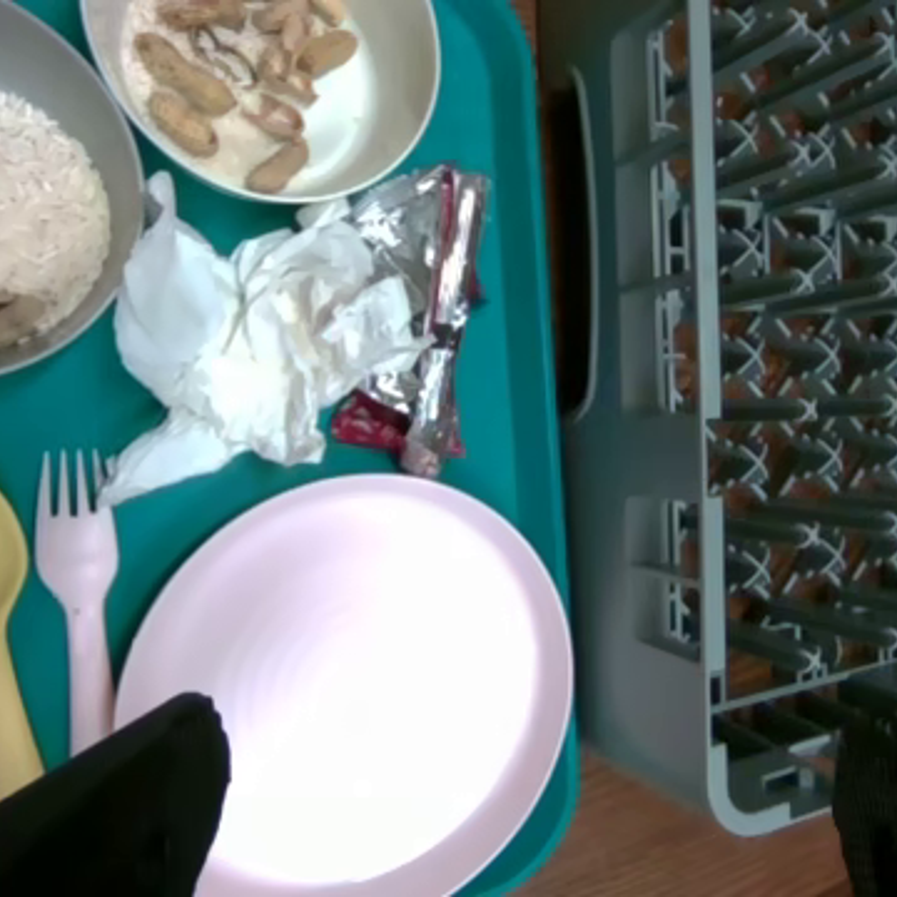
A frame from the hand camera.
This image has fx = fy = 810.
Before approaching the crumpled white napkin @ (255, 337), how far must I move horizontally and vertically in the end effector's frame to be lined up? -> Move 0.101 m left and 0.020 m down.
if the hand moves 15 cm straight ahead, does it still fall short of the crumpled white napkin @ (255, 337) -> Yes
